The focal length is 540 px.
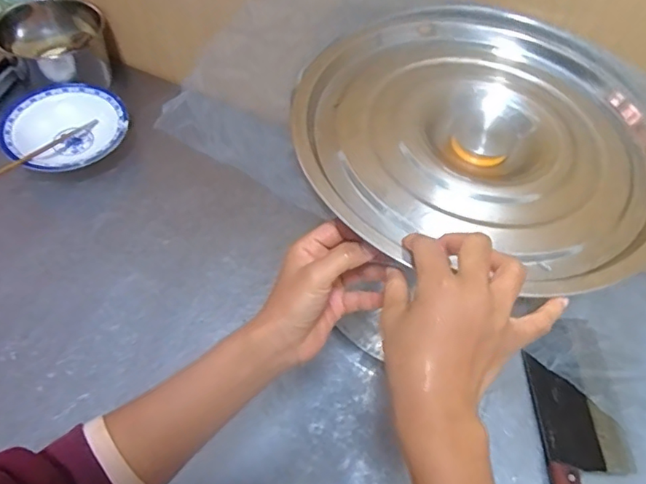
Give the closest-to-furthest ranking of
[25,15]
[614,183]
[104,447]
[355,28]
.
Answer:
[104,447], [614,183], [355,28], [25,15]

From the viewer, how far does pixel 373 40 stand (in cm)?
51.2

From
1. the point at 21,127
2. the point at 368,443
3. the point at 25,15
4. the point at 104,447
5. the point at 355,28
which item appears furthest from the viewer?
the point at 25,15

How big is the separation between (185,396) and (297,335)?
93 mm

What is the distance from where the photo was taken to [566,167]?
0.435 meters

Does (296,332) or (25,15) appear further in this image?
(25,15)

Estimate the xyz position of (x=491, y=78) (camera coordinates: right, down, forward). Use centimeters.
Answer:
(15.5, -15.1, 49.5)

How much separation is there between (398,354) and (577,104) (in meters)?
0.323

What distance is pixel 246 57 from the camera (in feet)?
1.639

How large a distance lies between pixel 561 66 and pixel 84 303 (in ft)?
2.008

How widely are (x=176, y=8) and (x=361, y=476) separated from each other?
771 mm

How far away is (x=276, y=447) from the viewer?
600 millimetres

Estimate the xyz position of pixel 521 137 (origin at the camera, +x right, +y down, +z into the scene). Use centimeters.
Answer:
(16.7, -8.7, 44.9)

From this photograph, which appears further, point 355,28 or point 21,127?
point 21,127

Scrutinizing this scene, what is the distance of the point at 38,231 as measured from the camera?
0.734 metres

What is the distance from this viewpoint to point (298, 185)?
0.432m

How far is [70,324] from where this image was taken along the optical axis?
669mm

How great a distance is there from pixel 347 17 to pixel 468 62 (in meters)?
0.127

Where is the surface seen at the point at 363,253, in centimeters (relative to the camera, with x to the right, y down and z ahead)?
(3.0, 0.9, 39.3)

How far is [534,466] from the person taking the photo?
0.606 metres

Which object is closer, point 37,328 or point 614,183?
point 614,183

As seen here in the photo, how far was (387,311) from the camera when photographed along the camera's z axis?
34.6 centimetres

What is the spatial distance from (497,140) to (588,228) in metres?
0.104
